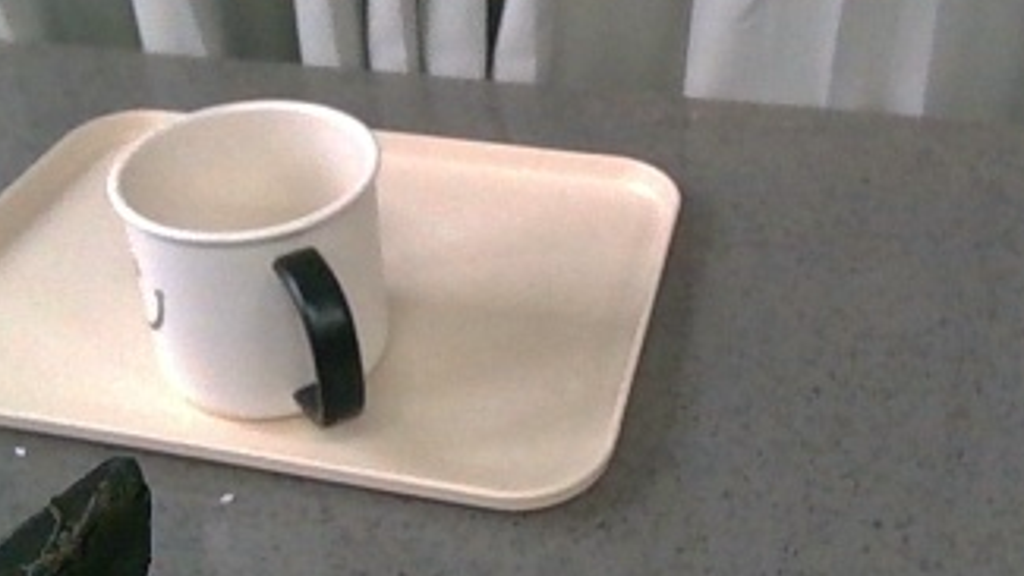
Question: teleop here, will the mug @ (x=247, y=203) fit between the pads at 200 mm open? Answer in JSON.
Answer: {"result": true}

